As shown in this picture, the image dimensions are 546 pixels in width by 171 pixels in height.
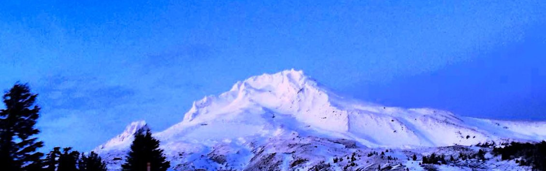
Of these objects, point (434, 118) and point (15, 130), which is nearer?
point (15, 130)

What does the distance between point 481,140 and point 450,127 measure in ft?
26.7

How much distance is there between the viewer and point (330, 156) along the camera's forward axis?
48.4 meters

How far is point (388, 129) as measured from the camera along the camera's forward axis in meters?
68.8

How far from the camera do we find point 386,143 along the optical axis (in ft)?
209

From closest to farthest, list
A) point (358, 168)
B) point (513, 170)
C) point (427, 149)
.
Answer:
point (513, 170) < point (358, 168) < point (427, 149)

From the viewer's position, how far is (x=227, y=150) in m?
59.5

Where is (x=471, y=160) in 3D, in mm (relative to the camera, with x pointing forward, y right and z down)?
(25141, 9386, 3538)

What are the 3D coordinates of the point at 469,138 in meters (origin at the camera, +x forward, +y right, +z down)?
(62.25, 23.11, 6.19)

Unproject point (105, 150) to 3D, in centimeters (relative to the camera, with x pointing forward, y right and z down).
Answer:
(6506, -2056, 793)

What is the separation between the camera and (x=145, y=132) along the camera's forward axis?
84.7 ft

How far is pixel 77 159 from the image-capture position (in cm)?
3178

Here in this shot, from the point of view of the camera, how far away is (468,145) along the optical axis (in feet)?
192

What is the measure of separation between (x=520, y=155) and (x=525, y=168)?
2054 mm

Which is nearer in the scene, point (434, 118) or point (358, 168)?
point (358, 168)

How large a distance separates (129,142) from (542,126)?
55.6m

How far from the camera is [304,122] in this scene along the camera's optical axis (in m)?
78.2

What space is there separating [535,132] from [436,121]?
476 inches

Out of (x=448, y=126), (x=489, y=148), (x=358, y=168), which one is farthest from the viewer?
(x=448, y=126)

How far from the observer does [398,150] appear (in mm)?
52156

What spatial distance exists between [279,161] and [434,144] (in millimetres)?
21851

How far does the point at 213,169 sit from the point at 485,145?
28006mm
